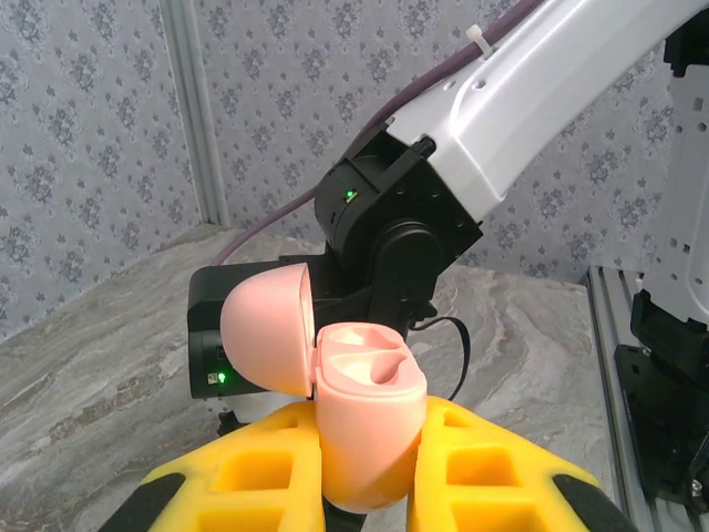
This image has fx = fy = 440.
From the camera's point of view, is the pale pink charging case at pixel (372, 427) or point (633, 112) farther away? -> point (633, 112)
From the camera's point of view, is point (449, 381) or point (377, 253) farther away? -> point (449, 381)
From the camera's point of view, is point (609, 327) or point (93, 135) farther away? -> point (93, 135)
From the camera's point of view, is point (32, 450) or point (359, 255) farther away? -> point (32, 450)
